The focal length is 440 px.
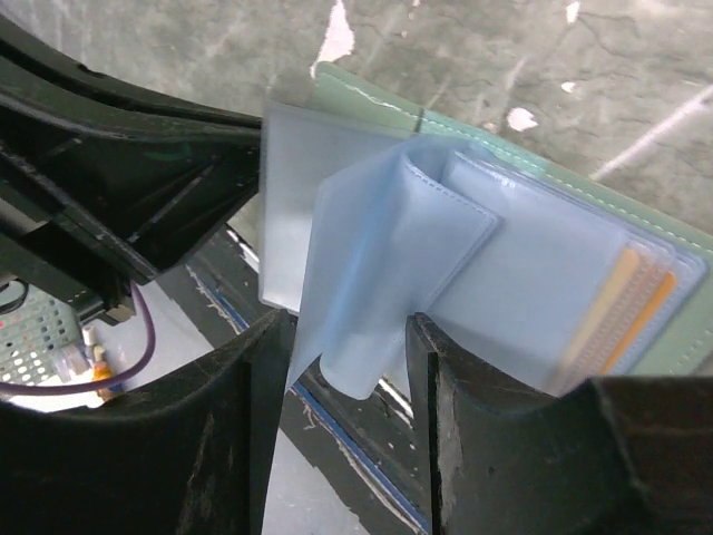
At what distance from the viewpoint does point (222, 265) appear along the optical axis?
0.294 metres

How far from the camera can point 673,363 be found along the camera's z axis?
0.121 m

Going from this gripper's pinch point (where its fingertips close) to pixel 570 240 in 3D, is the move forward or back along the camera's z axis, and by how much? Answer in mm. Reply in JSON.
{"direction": "back", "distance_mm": 21}

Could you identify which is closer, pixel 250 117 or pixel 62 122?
pixel 62 122

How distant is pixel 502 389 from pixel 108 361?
0.742 metres

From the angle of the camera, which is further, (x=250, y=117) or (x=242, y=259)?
(x=242, y=259)

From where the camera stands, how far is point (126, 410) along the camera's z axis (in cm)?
6.6

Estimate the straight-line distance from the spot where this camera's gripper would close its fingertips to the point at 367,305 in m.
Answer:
0.020

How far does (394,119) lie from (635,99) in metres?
0.078

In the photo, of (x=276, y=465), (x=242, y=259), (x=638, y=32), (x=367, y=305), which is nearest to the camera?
(x=638, y=32)

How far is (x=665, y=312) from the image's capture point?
0.388 ft

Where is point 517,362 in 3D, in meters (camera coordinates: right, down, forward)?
(0.053, 0.034, 0.151)

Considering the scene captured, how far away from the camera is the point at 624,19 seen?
104 mm

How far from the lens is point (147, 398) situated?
0.248ft

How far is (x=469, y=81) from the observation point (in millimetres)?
135

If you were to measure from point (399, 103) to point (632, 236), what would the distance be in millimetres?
87

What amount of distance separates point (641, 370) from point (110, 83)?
0.199 m

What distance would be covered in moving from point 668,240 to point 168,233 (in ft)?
0.561

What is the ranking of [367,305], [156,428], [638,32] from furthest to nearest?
[367,305] > [638,32] > [156,428]

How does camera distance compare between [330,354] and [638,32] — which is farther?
[330,354]

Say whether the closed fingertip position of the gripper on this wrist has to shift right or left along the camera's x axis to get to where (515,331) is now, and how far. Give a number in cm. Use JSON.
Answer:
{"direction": "right", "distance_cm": 5.4}

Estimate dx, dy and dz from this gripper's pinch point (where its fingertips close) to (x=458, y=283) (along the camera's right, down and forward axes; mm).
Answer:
(35, -10, 0)

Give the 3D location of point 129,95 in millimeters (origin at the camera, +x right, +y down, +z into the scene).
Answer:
(-83, -60, 154)

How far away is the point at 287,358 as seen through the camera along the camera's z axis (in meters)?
0.158

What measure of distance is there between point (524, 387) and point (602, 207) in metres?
0.067

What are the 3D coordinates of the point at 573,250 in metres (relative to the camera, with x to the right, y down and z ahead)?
(0.062, -0.004, 0.129)

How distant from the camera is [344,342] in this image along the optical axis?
7.12 inches
